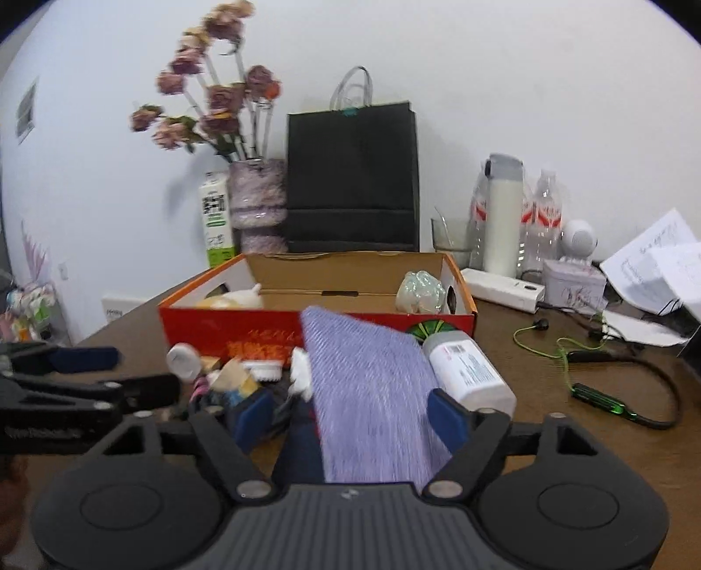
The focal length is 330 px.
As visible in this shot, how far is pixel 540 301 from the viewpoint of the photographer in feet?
1.442

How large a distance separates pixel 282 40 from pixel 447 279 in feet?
2.249

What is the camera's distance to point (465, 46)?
47.2cm

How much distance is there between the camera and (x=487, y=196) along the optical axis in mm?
490

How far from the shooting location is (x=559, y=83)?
44.4 centimetres

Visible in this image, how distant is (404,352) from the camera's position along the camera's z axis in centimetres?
21.6

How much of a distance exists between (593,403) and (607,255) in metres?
0.513

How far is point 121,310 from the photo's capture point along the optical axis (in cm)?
105.7

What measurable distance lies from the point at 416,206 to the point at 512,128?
280mm

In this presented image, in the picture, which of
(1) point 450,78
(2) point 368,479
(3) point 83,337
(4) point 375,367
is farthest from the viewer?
(3) point 83,337

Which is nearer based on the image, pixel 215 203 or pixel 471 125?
pixel 471 125

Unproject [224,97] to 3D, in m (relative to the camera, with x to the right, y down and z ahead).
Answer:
(-0.229, -0.390, 0.452)

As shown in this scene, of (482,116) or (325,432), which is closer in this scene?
(325,432)

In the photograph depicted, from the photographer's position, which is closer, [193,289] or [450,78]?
[193,289]

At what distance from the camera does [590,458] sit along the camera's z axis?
2.19 inches

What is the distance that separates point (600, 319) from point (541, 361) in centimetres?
19.6

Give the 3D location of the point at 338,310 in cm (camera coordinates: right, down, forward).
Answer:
(-2.0, -0.7, 45.6)

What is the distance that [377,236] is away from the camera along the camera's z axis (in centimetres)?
58.6

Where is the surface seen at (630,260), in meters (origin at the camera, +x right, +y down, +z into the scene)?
(0.581, -0.116, 0.489)

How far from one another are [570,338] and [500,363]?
132 millimetres

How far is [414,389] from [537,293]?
1.094 ft

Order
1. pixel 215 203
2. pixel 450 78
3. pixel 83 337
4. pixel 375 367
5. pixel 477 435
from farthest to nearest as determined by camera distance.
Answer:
pixel 83 337 > pixel 215 203 > pixel 450 78 > pixel 375 367 > pixel 477 435

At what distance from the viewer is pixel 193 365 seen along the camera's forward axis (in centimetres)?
29.6
